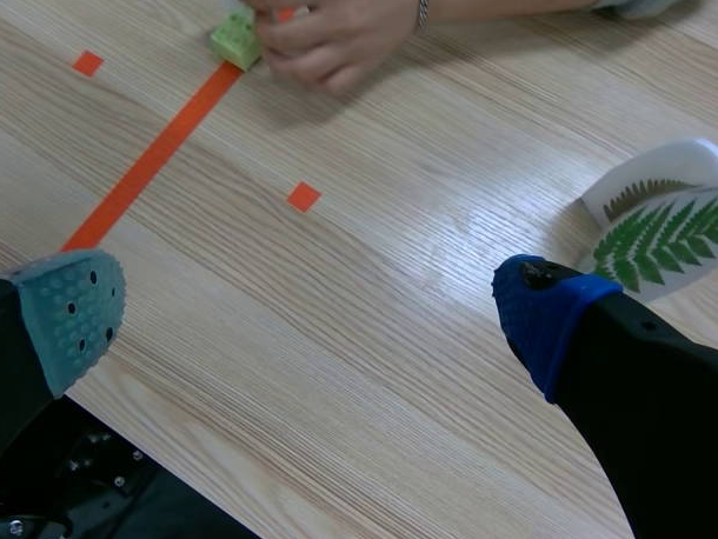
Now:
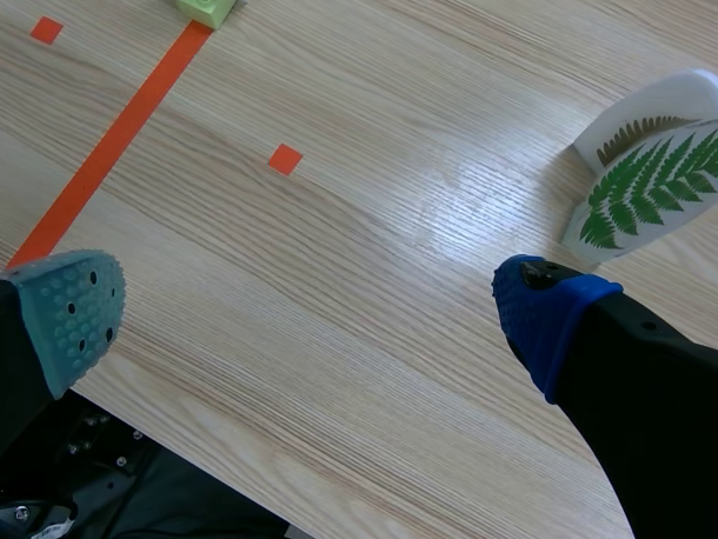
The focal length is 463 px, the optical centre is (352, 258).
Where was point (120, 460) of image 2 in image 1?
[118, 480]
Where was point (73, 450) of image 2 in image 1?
[74, 466]
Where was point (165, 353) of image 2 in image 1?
[176, 378]
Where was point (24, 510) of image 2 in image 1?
[18, 524]
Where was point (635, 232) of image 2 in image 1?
[637, 289]
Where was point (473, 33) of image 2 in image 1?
[489, 87]
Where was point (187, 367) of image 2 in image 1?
[196, 393]
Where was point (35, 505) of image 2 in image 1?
[31, 520]
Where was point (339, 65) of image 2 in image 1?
[360, 110]
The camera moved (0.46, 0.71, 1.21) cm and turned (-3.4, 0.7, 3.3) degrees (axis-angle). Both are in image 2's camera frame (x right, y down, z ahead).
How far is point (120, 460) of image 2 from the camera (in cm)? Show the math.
In image 1: (118, 480)
Lens distortion: small
With the camera's turn undone = (118, 480) rotated by (3.4, -0.7, -3.3) degrees = (129, 461)
Shift in x = 129 - 120 = 9 px, too small to triangulate
Estimated depth ≈ 48.1 cm
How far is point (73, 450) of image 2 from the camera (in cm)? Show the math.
In image 1: (74, 466)
Lens distortion: small
With the camera's turn undone = (74, 466) rotated by (3.4, -0.7, -3.3) degrees = (85, 451)
Shift in x = 85 - 73 = 12 px
Pixels from centre = 85 - 352 = -267 px
Depth = (focal length * move right - pixels from centre * move ahead) / shift = (463 * 0.46 - (-267) * 1.21) / 12 = (212.98 - (-323.07)) / 12 = 536.05 / 12 = 44.7 cm
